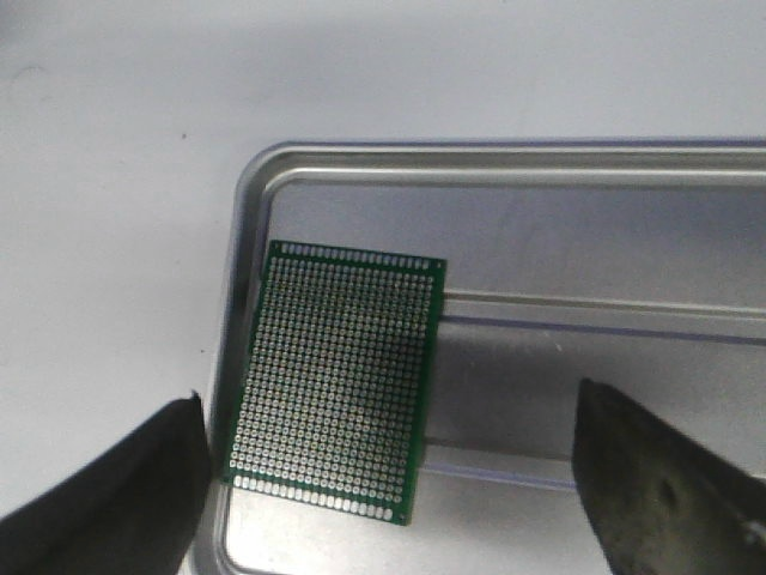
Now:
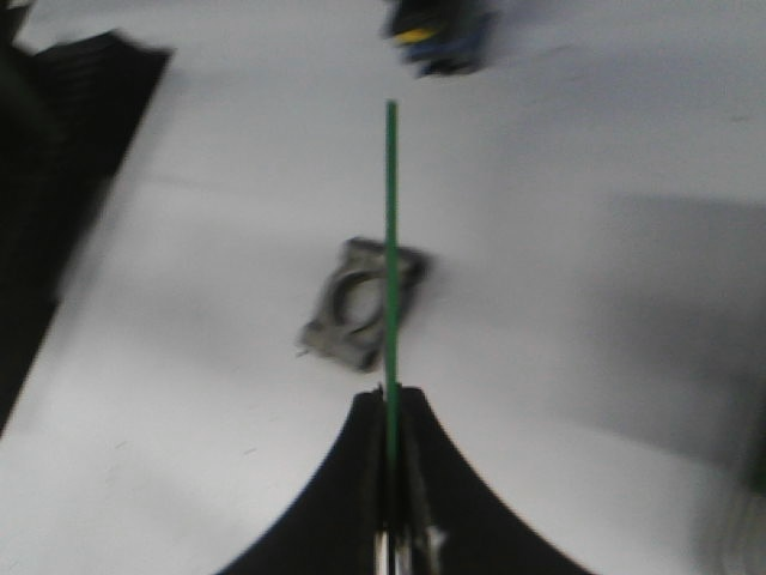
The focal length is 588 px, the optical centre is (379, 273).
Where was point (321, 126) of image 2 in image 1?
out of view
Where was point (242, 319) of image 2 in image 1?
out of view
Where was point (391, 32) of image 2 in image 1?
out of view
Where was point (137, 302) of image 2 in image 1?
out of view
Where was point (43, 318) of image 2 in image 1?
out of view
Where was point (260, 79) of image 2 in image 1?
out of view
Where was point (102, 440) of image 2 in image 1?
out of view
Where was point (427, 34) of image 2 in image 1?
out of view
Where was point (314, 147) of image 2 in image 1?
out of view
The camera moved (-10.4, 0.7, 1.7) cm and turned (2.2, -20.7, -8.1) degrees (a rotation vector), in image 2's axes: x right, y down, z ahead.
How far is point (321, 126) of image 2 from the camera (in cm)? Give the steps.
Same point in image 1: out of view, so can't triangulate
Depth ~ 32.0 cm
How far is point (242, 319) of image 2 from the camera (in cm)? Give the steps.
Same point in image 1: out of view, so can't triangulate
Depth ~ 30.6 cm
